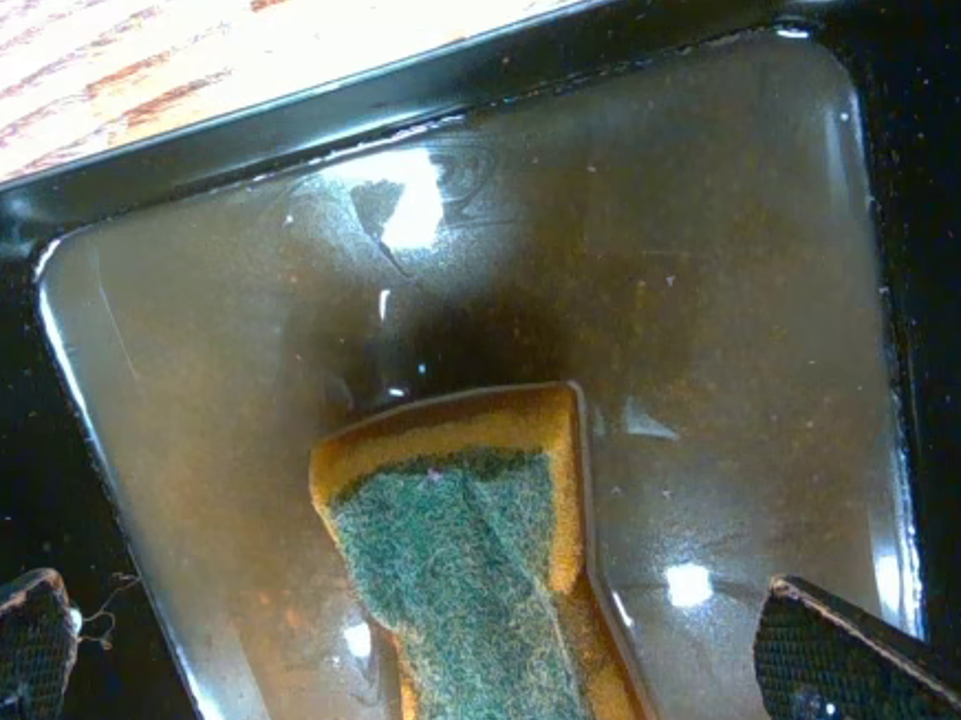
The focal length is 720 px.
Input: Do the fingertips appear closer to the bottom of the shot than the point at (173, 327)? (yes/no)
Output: yes
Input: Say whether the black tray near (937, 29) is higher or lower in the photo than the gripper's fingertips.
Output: higher
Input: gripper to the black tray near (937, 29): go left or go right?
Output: right
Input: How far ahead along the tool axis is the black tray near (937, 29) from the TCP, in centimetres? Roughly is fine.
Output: 4 cm
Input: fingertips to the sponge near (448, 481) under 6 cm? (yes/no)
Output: yes
